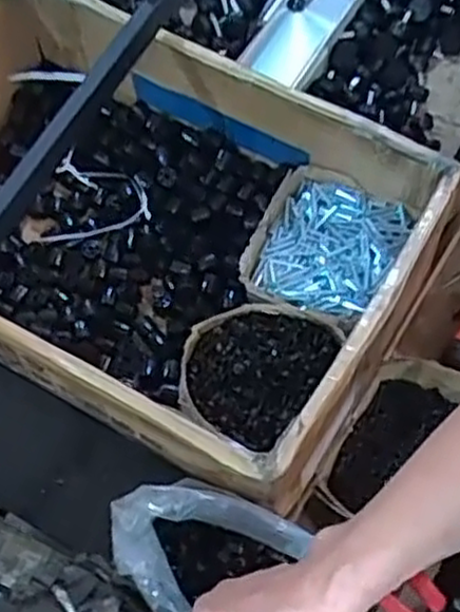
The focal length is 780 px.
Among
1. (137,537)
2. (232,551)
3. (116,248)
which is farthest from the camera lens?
(116,248)

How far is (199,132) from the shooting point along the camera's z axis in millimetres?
908

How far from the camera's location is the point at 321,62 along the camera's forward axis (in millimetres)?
918

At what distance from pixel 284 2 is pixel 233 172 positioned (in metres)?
0.23

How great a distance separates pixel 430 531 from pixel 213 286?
17.36 inches

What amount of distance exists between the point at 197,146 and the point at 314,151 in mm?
149

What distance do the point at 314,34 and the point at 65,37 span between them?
291mm

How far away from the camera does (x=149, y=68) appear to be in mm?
878

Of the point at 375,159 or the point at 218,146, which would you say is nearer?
the point at 375,159

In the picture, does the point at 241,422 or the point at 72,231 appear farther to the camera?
the point at 72,231

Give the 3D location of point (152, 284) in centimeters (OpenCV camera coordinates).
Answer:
(-8.4, -2.2, 86.6)

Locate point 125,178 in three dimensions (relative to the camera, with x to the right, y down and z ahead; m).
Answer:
(-0.117, -0.141, 0.904)

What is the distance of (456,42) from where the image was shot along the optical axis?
975mm

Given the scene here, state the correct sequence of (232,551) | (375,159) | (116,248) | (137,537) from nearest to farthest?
1. (137,537)
2. (232,551)
3. (375,159)
4. (116,248)

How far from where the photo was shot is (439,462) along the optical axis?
44.3cm

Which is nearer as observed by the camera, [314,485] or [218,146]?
[314,485]

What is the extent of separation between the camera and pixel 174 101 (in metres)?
0.90

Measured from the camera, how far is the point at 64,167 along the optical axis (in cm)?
92.3

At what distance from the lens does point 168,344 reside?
823mm

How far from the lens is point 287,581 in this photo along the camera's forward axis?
466 mm

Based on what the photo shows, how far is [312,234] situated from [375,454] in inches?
9.14

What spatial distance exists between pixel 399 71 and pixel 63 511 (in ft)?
2.09

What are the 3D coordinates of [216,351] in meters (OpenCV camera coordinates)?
(-0.013, 0.045, 0.763)
